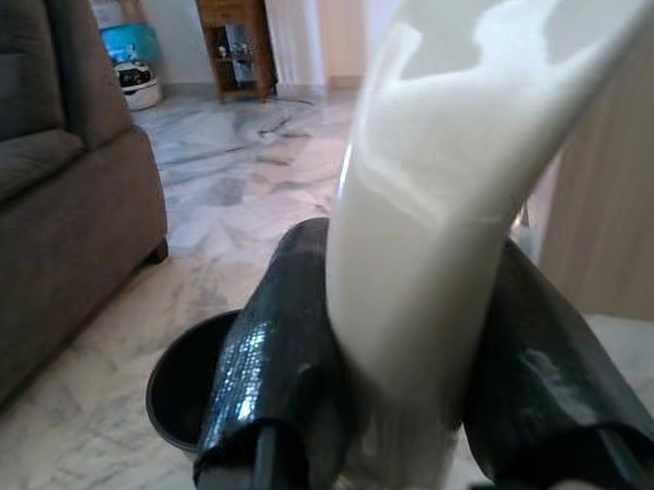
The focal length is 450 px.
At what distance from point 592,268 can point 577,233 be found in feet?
0.337

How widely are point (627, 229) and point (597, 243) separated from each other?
6.4cm

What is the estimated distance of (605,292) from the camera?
3.438 feet

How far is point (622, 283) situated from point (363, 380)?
1.171 meters

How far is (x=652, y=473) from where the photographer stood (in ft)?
0.250

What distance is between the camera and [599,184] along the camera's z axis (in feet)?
3.021

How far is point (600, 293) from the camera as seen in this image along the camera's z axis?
3.459ft

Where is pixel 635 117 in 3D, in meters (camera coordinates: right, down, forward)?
(0.595, -0.246, 0.847)

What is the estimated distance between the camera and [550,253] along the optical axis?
40.86 inches

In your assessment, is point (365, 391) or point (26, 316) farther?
point (26, 316)

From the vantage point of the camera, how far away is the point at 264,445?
82 mm

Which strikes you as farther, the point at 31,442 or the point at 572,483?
the point at 31,442

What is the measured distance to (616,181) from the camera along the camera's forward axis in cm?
90.9

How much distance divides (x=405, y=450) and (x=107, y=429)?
1134mm

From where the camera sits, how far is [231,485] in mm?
83

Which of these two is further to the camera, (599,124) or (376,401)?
(599,124)

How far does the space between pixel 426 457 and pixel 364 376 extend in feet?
0.063

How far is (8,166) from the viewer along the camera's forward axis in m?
0.928

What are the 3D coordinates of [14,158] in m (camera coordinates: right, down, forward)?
(-0.663, -0.185, 0.948)

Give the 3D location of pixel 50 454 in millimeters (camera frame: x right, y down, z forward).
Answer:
(-601, 457, 978)
